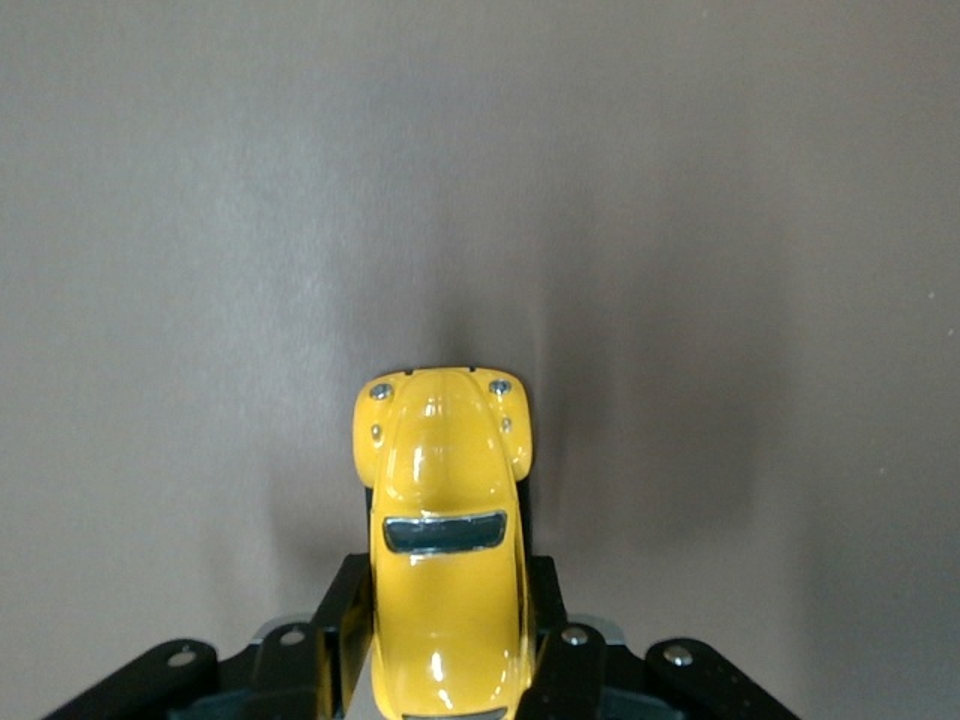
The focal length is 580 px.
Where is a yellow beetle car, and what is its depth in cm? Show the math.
Position in the image: (441, 434)
Opposite edges: (370, 544), (522, 543)
Size in pixels = √((522 - 370)² + (544 - 543)²) = 152 px
Actual size ≈ 3.7 cm
Depth = focal length · actual size / size in pixels = 580 · 3.7 / 152 = 14.1 cm
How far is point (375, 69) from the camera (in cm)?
16.0
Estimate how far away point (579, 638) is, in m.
0.115
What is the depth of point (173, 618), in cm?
16.9
